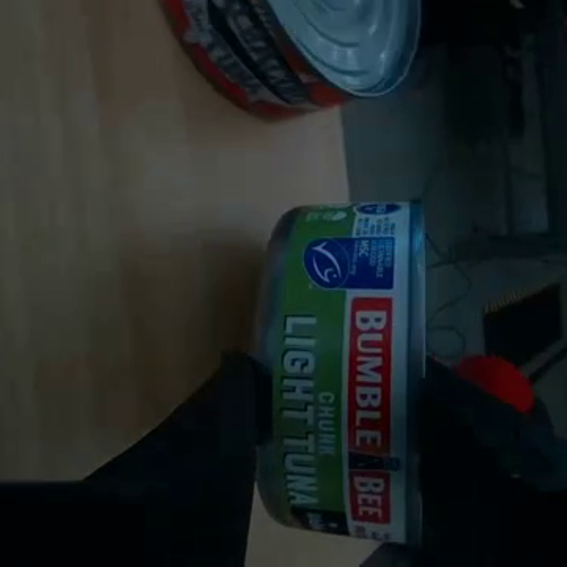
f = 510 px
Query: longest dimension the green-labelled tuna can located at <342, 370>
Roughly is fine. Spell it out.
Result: Seven centimetres.
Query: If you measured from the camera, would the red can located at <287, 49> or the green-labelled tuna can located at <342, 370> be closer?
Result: The green-labelled tuna can.
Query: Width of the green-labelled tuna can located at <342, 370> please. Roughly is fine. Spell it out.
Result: Three centimetres.
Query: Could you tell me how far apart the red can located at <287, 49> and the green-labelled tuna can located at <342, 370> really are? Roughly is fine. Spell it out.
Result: Eight centimetres.
